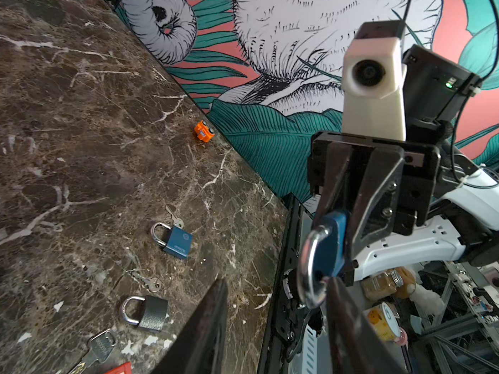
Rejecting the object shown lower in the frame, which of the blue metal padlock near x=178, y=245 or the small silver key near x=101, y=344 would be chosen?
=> the blue metal padlock
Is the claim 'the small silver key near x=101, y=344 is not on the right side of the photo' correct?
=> yes
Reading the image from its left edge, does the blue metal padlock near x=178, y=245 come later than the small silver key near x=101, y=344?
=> yes
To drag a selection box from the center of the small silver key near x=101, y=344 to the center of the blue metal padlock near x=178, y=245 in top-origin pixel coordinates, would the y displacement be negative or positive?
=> negative
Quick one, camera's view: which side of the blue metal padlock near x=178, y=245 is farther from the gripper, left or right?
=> left
